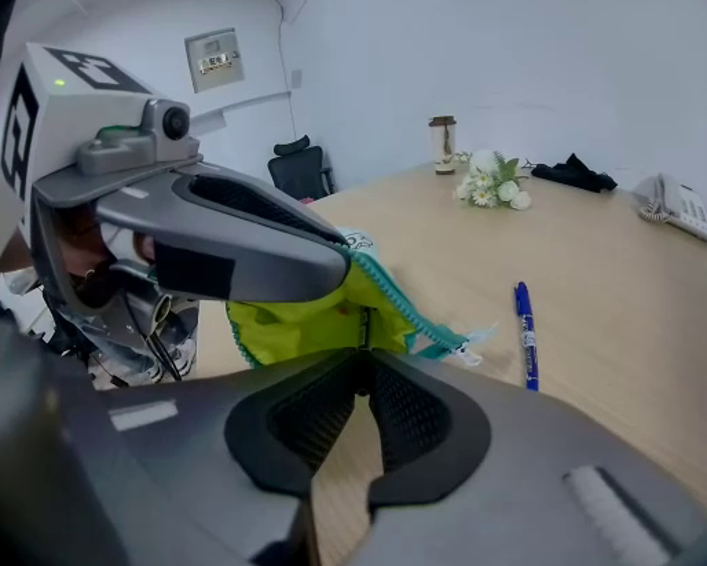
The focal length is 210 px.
[request] Looking at this photo, what's the depth of the spot at <436, 265>?
(a) 27 cm
(b) 55 cm
[reply] (a)
[request] What distance is there between the spot at <389, 109> and the black pen at <366, 325>?
(a) 118 cm
(b) 442 cm
(c) 61 cm
(d) 229 cm
[reply] (a)
[request] Do you think the spot at <340, 339> or the spot at <389, 109> is closer to the camera?
(a) the spot at <389, 109>
(b) the spot at <340, 339>
[reply] (b)
[request] Depth to the black pen at <366, 325>, please.
(a) 13 cm
(b) 7 cm
[reply] (a)
[request] The spot at <341, 269> — depth?
(a) 16 cm
(b) 3 cm
(c) 5 cm
(d) 9 cm
[reply] (d)
[request] The spot at <340, 339> from the spot at <341, 269>, distance?
(a) 13 cm
(b) 6 cm
[reply] (b)
